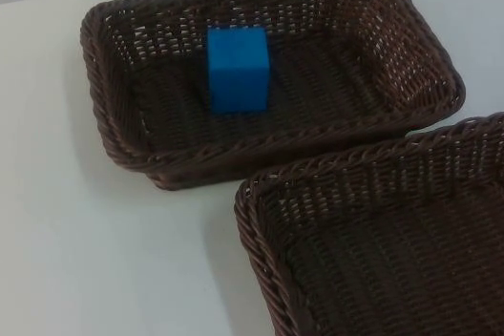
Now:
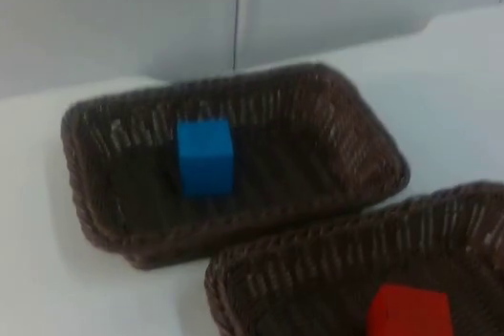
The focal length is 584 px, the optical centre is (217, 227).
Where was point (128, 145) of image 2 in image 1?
[153, 54]
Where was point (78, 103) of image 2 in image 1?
[100, 5]
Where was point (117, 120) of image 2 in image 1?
[142, 26]
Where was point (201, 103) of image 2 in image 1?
[235, 8]
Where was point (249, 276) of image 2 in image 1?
[282, 201]
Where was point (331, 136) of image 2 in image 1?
[377, 50]
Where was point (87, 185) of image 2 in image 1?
[109, 97]
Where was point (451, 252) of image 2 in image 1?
[502, 181]
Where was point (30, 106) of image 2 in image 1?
[48, 9]
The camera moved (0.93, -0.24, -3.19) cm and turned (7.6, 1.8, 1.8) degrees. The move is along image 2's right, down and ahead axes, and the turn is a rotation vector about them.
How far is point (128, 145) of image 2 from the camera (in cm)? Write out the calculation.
In image 1: (153, 54)
Lens distortion: small
Corrected for the turn = (153, 54) rotated by (-7.6, -1.8, -1.8) degrees = (132, 137)
Parallax in y = 137 - 145 = -8 px, too small to triangulate
Estimated depth ≈ 59.4 cm
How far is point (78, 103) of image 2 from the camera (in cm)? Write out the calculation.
In image 1: (100, 5)
Lens distortion: small
Corrected for the turn = (100, 5) rotated by (-7.6, -1.8, -1.8) degrees = (80, 93)
Parallax in y = 93 - 103 = -10 px
Pixels from centre = 93 - 227 = -134 px
Depth = (focal length × move down - pixels from centre × move ahead) / parallax = (584 × (-0.24) - (-134) × (-3.19)) / (-10) = (-140.16 - 427.46) / (-10) = -567.62 / (-10) = 56.8 cm
